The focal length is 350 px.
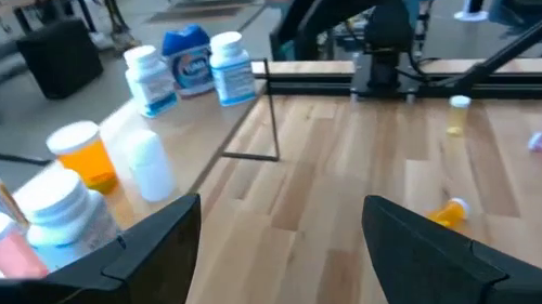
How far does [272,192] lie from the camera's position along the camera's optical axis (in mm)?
535

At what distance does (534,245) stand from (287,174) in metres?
0.322

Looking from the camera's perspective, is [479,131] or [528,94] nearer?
[479,131]

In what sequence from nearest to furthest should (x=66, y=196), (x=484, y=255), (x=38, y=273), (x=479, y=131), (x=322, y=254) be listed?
(x=484, y=255), (x=66, y=196), (x=38, y=273), (x=322, y=254), (x=479, y=131)

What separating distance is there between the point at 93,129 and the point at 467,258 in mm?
324

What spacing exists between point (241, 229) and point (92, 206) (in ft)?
0.875

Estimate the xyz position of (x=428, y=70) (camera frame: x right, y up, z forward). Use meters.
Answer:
(0.330, 0.171, 0.747)

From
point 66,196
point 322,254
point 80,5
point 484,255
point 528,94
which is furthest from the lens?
point 80,5

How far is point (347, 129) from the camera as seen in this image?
646 mm

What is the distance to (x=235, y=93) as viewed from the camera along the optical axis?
45.6 cm

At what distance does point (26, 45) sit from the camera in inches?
113.10

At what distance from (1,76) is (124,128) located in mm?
3662

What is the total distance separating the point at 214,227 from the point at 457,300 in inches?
17.58

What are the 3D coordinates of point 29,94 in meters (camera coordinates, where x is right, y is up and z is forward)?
(-2.418, 0.576, 3.393)

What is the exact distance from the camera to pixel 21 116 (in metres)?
2.966

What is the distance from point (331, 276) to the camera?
405 mm

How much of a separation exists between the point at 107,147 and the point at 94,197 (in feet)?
0.642

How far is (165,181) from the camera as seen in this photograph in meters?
0.321

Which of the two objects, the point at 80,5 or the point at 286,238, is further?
the point at 80,5

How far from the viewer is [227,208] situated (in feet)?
1.700

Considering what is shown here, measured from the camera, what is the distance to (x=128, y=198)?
0.334 metres

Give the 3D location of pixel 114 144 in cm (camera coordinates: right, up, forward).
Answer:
(-19.2, 0.9, 42.2)

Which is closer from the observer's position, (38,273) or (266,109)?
(38,273)
